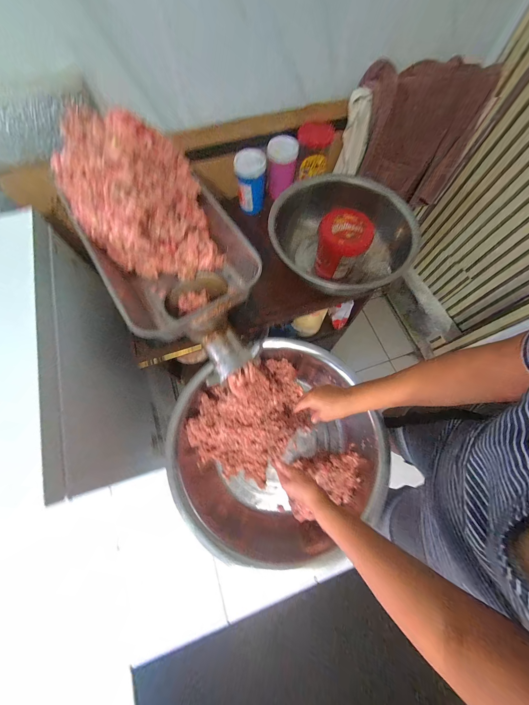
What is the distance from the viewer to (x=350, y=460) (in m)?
0.71

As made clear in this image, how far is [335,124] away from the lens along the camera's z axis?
690 mm

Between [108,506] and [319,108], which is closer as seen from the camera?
[319,108]

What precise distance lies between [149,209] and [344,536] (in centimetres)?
58.1

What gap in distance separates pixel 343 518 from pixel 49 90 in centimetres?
103.2

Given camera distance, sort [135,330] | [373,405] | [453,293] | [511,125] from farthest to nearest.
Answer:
1. [453,293]
2. [511,125]
3. [373,405]
4. [135,330]

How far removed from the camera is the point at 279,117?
2.130 feet

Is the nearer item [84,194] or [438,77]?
[84,194]

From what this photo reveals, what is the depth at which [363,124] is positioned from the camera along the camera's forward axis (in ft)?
2.38

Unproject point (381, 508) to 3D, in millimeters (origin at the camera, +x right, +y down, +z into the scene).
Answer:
(296, 396, 594)

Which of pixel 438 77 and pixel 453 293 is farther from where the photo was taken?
pixel 453 293

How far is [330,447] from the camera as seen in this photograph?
2.555ft

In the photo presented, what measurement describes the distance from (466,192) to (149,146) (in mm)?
1237

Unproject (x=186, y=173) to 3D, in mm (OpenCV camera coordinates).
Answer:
(-122, -281, 368)

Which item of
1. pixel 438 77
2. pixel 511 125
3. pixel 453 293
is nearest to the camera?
pixel 438 77

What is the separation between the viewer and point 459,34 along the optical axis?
2.012 ft

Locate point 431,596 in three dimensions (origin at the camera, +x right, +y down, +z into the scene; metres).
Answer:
(0.206, 0.302, 0.290)

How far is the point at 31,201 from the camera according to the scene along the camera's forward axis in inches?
24.75

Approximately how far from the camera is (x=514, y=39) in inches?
24.89

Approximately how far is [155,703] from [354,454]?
1.39 meters

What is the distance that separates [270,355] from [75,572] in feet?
6.62

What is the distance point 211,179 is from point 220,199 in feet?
0.21

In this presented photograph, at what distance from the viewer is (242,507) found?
694 mm
